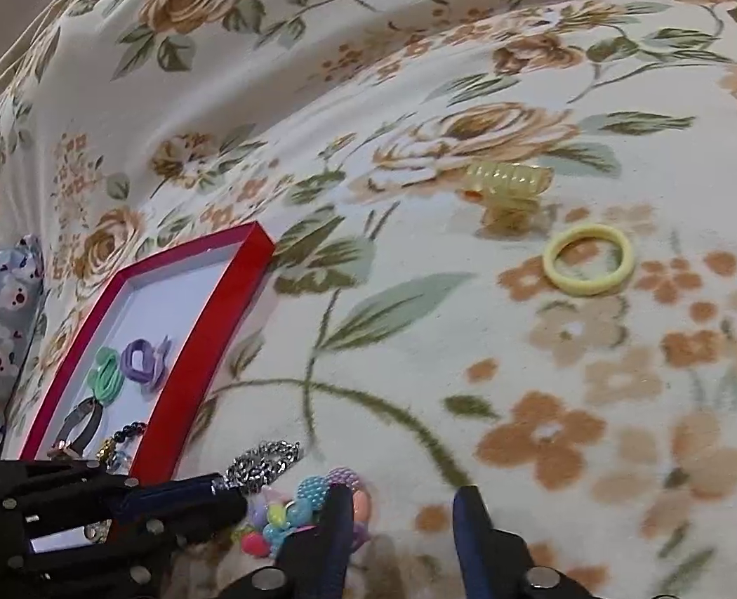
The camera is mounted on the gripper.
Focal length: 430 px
[INFO] farthest of the surface at <516, 558> and the colourful beads at <302, 513>: the colourful beads at <302, 513>
[INFO] camera proximity the surface at <528, 518> vs the surface at <127, 323>: the surface at <528, 518>
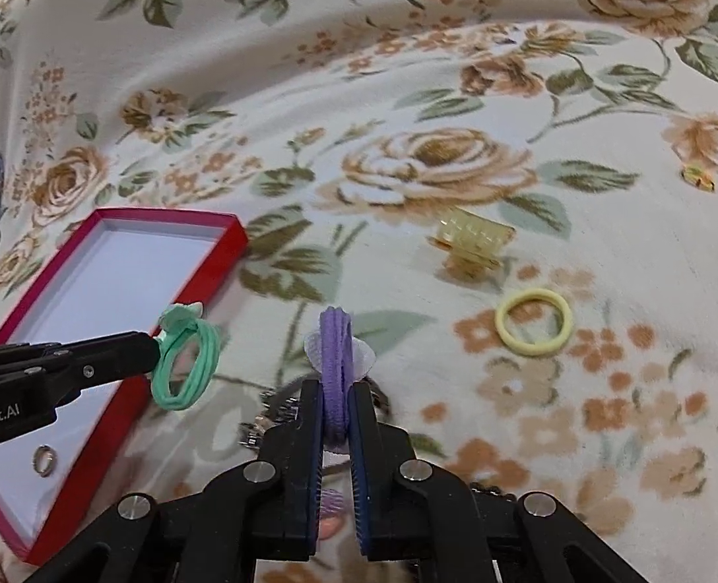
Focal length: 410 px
[INFO] farthest of the surface at <344, 1> and the surface at <98, 372>: the surface at <344, 1>
[INFO] camera proximity the surface at <199, 214> vs the surface at <515, 390>: the surface at <515, 390>
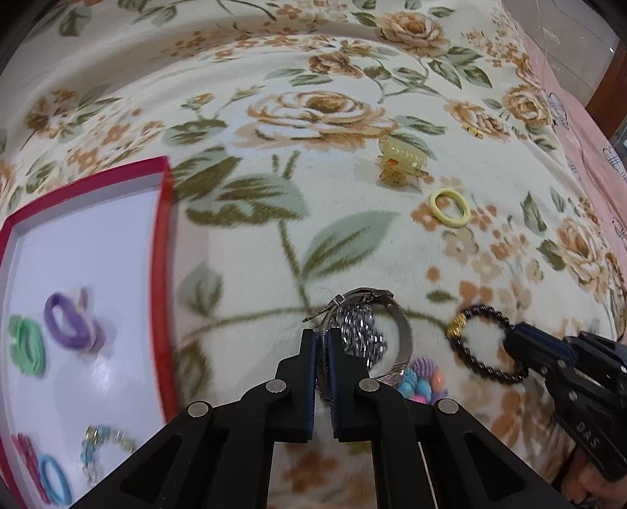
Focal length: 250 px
[INFO] farthest of the cream fleece blanket at <317, 237> and the surface at <256, 93>: the surface at <256, 93>
[INFO] camera proximity the surface at <422, 149> vs the watch at <370, 332>: the watch at <370, 332>
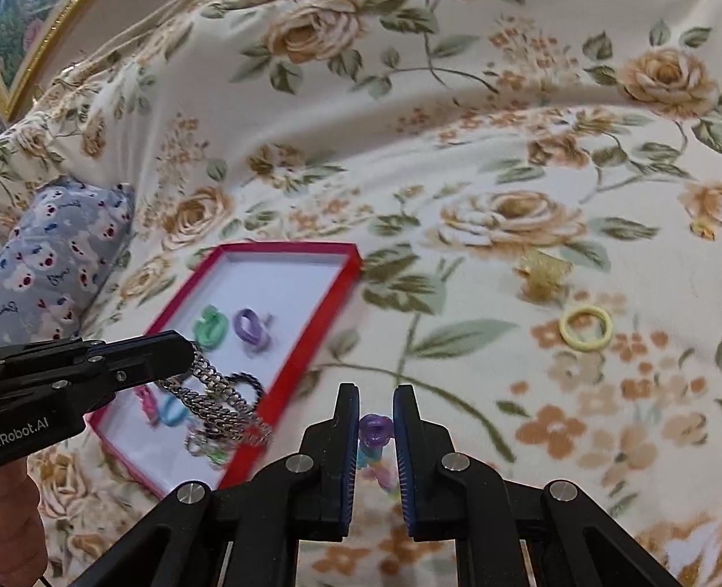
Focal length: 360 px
[INFO] farthest of the surface at <319, 461> and the surface at <425, 243>: the surface at <425, 243>
[INFO] camera proximity the surface at <259, 455> vs the red tray at <302, 357>: the surface at <259, 455>
